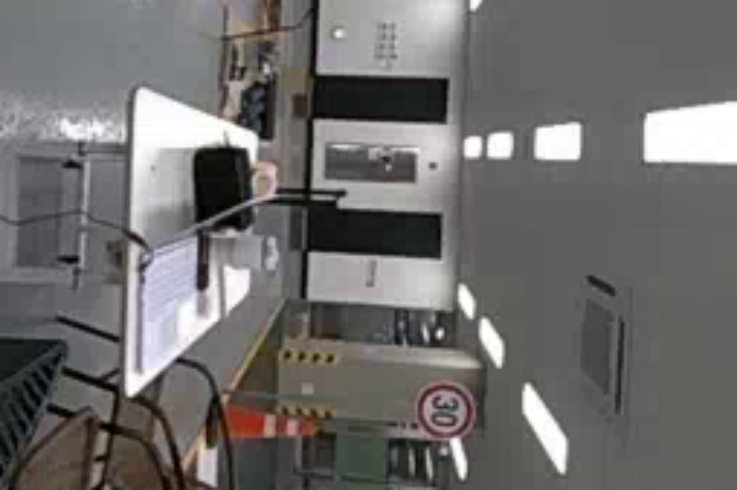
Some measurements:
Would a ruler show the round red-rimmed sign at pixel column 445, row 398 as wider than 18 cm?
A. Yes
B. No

A

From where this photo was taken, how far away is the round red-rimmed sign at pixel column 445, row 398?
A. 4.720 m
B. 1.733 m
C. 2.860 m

A

